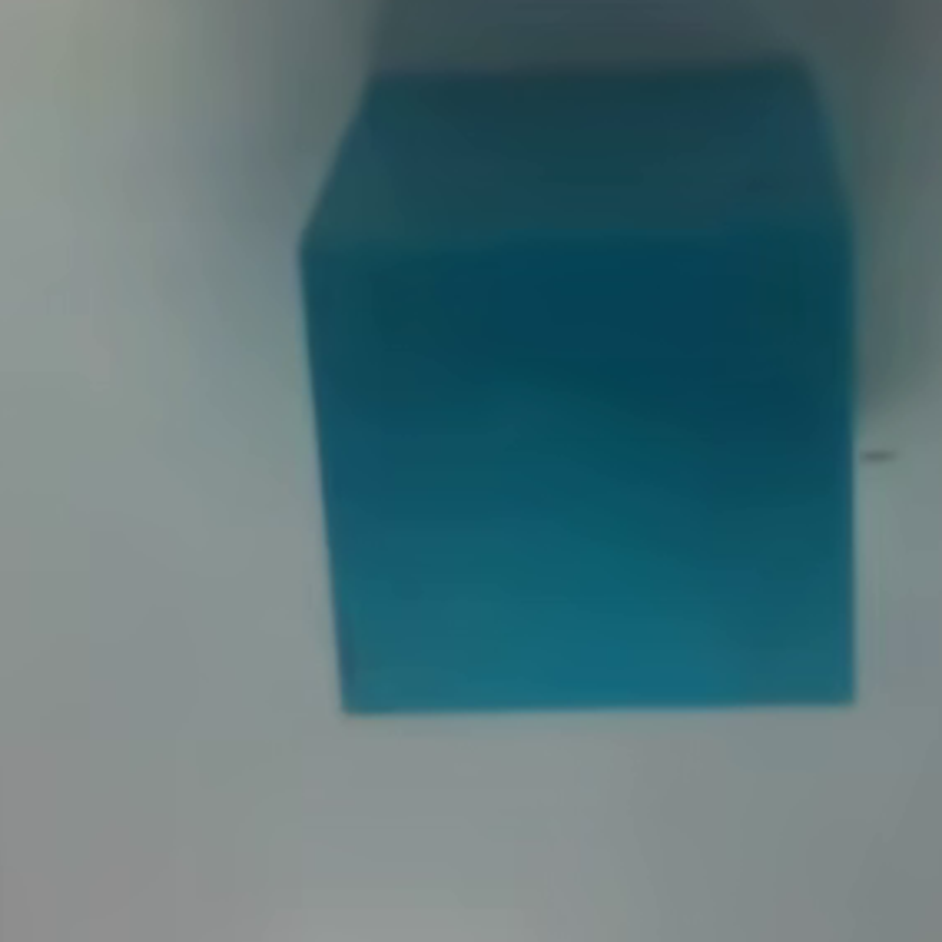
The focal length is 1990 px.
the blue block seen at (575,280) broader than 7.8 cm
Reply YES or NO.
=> NO
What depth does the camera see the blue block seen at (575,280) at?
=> The depth is 14.4 cm.
